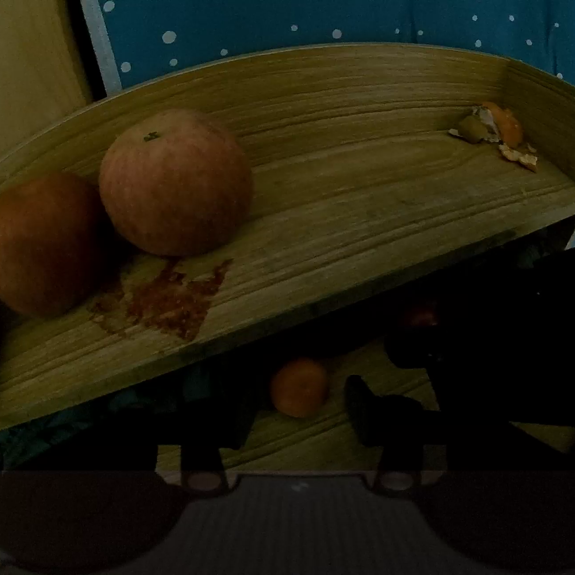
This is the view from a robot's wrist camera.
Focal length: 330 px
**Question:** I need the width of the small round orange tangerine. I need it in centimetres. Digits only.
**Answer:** 2.9

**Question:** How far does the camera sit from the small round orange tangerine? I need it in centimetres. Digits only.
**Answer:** 14.8

